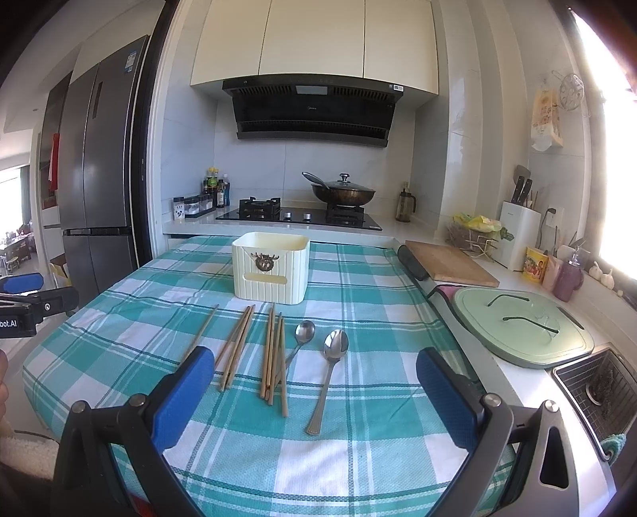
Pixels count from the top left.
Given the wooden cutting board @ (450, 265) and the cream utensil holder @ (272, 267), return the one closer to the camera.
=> cream utensil holder
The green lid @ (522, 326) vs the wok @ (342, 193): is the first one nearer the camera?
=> Yes.
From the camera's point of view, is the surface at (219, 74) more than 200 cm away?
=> No.
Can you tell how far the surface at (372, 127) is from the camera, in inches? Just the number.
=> 44.4
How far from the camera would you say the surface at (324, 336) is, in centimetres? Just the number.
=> 42.8
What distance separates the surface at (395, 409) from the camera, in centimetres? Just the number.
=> 28.0
